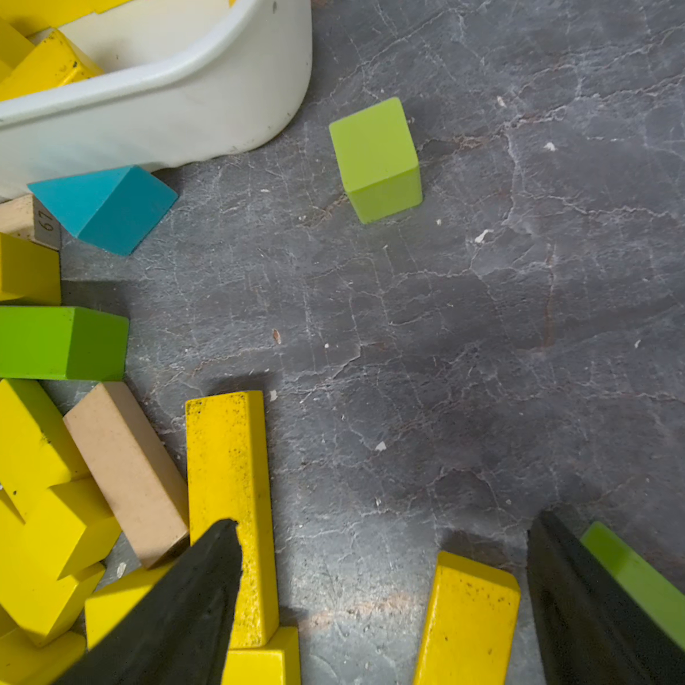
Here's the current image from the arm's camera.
<question>Does the green cube at <377, 160> lie within 30cm of the gripper's fingertips in a direct line?</question>
<answer>Yes.</answer>
<question>When the scuffed yellow bar is moved to the green cube at <377, 160>, is the motion up or down in the image?</question>
<answer>Up.</answer>
<question>Keeping the gripper fixed, which way in the image must the scuffed yellow bar be moved to line up with it: left or right?</question>
<answer>Left.</answer>
<question>would the gripper's fingertips end up short of the scuffed yellow bar after going 3.7cm forward?</question>
<answer>No.</answer>
